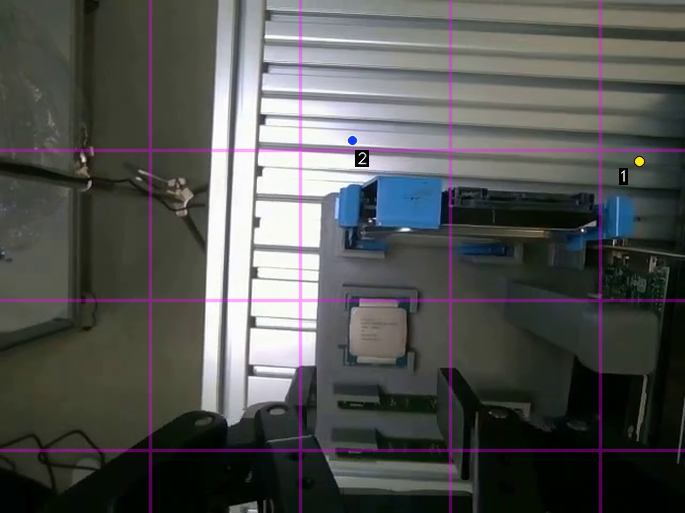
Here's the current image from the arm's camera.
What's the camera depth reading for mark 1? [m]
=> 0.322m, roughly.
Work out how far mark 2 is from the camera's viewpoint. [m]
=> That's 0.328m.
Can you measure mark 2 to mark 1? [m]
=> About 0.223m apart.
